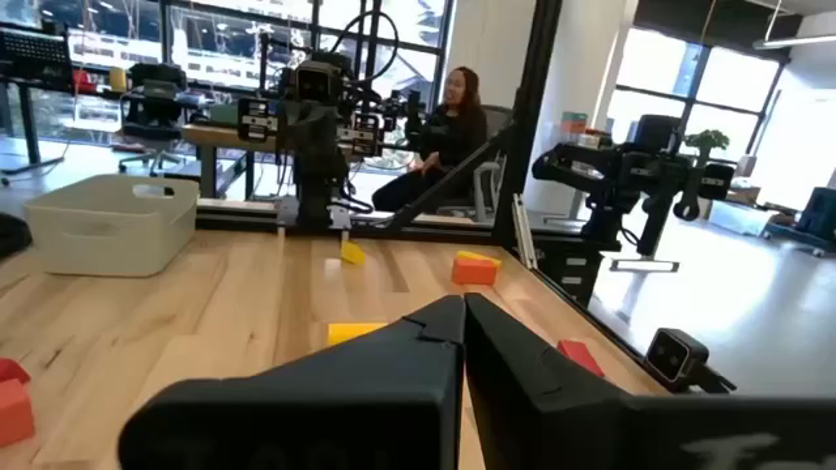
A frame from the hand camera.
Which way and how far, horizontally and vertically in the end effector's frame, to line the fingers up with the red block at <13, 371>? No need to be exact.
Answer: left 32 cm, then down 14 cm
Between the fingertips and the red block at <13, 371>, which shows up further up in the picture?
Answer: the fingertips
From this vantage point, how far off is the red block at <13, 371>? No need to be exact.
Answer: 31 cm
